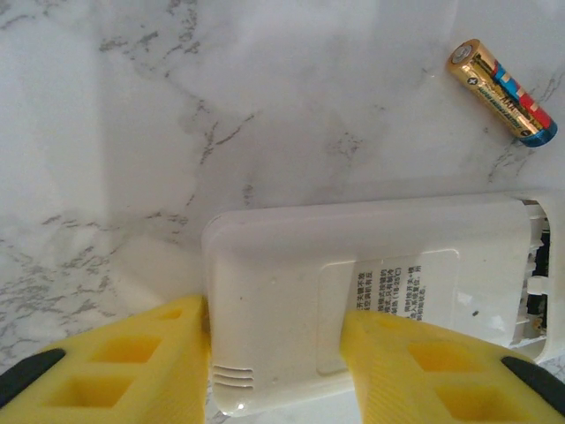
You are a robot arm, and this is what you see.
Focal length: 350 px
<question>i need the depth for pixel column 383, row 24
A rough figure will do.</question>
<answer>9 centimeters</answer>
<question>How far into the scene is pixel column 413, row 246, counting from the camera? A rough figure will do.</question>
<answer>9 centimeters</answer>
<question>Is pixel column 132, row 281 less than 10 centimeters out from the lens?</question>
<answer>yes</answer>
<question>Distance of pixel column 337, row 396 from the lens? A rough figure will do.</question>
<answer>11 centimeters</answer>
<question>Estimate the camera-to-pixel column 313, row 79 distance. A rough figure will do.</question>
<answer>9 centimeters</answer>
